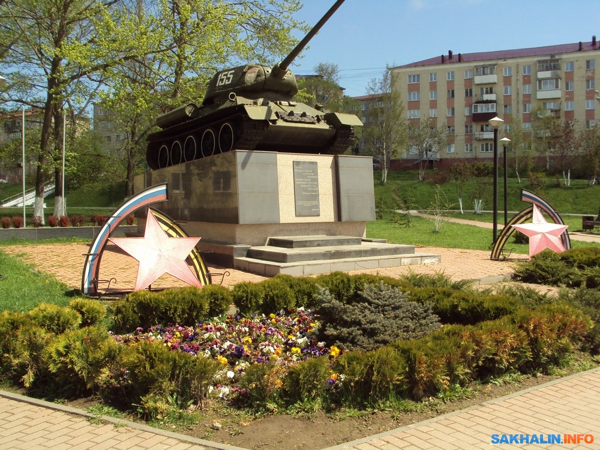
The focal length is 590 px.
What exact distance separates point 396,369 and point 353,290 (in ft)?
9.83

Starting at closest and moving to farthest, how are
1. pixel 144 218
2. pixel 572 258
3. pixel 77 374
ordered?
pixel 77 374 < pixel 572 258 < pixel 144 218

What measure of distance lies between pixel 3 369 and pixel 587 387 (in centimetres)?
489

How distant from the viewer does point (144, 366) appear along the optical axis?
419 centimetres

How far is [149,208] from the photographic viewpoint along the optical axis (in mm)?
7883

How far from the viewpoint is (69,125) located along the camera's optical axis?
3159 cm

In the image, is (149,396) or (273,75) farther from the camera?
(273,75)

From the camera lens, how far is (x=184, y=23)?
24078mm

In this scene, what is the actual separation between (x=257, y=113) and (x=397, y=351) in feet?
29.3

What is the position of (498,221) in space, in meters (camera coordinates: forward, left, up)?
(29.03, -9.83, 0.19)

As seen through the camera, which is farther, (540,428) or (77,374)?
(77,374)

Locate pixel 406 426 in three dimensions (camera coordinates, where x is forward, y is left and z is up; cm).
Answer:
(388, -70, -133)

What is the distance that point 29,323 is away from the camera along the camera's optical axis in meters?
5.29

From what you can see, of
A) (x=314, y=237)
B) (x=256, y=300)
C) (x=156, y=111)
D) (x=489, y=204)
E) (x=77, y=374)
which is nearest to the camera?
(x=77, y=374)

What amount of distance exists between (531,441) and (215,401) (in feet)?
7.21

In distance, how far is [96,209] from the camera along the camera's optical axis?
39.2m

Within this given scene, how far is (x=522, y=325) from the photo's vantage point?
5336mm

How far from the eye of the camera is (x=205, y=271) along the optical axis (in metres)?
8.08

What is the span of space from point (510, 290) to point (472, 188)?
35.5m

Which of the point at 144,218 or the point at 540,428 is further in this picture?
the point at 144,218

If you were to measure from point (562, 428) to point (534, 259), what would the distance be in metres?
6.75

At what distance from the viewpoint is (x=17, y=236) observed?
1803cm

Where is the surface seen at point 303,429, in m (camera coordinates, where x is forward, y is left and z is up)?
(3.85, -0.03, -1.35)
